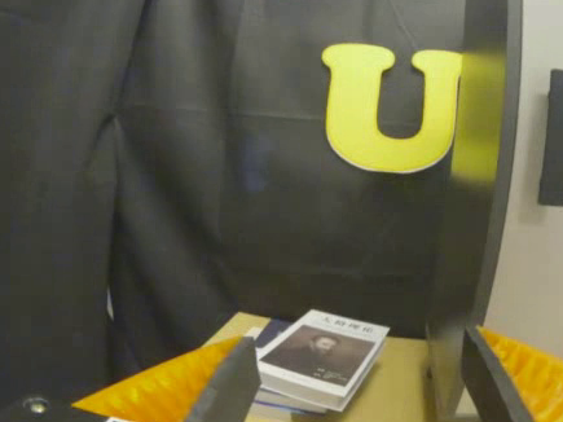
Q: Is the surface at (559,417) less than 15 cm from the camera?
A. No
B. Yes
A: B.
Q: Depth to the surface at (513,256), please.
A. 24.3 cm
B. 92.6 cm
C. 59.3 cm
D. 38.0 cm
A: D.
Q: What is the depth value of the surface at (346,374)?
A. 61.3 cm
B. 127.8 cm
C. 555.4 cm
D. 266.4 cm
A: A.
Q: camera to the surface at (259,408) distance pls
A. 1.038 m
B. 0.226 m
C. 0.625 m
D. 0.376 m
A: C.
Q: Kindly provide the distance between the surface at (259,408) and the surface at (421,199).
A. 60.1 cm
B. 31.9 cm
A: A.
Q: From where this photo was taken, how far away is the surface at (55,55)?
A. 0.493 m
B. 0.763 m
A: B.
